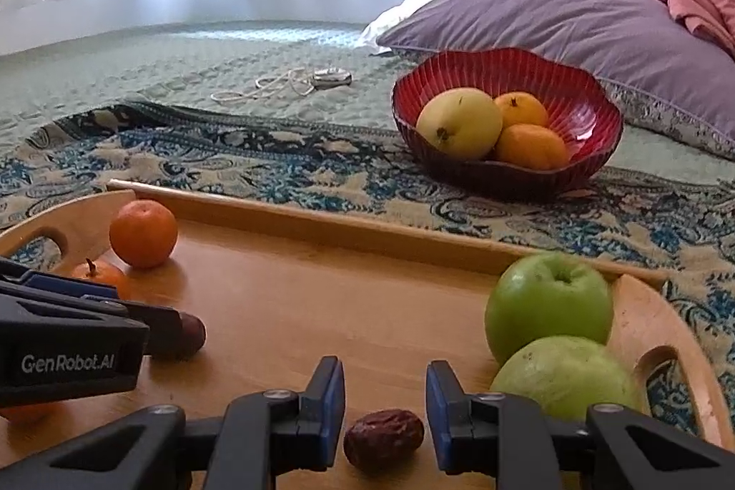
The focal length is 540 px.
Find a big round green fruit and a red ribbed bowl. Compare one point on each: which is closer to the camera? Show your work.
Big round green fruit: at (548, 292), depth ≈ 20.6 cm
Red ribbed bowl: at (576, 102), depth ≈ 48.6 cm
Compare the depths: 20.6 < 48.6
Closer: big round green fruit
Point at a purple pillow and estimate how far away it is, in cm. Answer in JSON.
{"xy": [671, 83], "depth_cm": 67.5}
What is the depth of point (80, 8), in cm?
123.9
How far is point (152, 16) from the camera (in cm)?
155.2
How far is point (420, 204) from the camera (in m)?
0.39
